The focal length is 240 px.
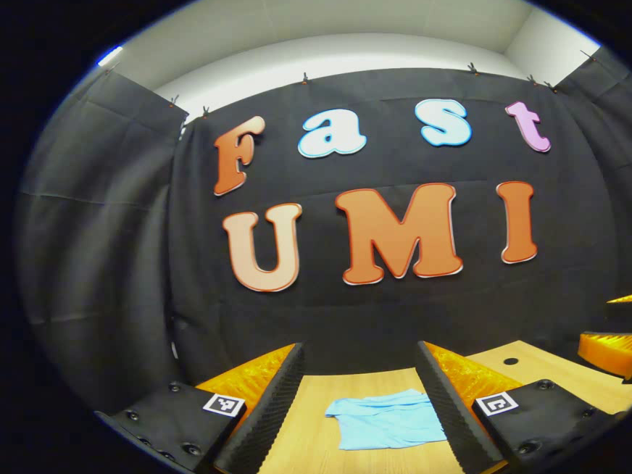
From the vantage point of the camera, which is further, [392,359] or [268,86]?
[268,86]

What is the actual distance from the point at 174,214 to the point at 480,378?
110.0cm

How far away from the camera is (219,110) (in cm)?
95.4

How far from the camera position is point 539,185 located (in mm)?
516

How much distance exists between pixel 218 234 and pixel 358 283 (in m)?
0.562

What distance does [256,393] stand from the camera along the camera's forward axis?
80 millimetres

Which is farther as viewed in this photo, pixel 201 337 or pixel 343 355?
pixel 201 337

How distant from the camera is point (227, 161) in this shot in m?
0.881

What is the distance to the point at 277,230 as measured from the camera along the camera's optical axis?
0.754 m

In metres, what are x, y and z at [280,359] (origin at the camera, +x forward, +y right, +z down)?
(0.120, -0.024, 0.082)

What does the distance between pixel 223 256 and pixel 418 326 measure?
73.8 cm

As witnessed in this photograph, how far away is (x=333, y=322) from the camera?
69.6 centimetres

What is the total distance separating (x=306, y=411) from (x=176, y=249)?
831 millimetres

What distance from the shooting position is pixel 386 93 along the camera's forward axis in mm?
691

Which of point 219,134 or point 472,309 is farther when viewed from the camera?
point 219,134

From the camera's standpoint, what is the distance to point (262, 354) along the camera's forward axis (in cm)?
76.1

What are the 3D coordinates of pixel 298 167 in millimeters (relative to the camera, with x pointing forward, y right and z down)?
(762, -67, -270)
